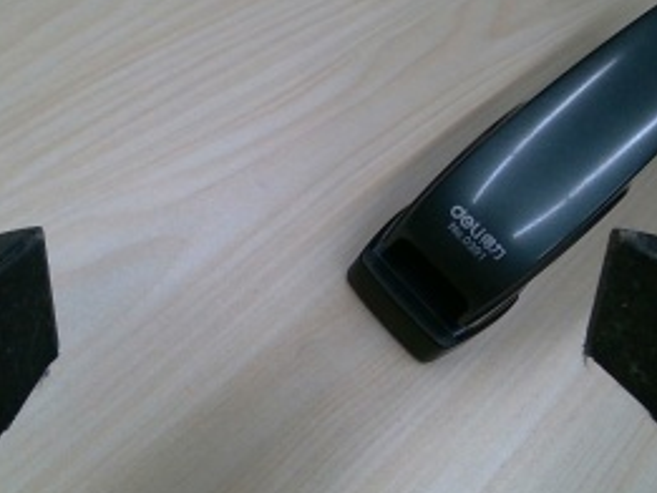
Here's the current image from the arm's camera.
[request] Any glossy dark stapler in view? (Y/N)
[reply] Y
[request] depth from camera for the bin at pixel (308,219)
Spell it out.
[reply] not in frame
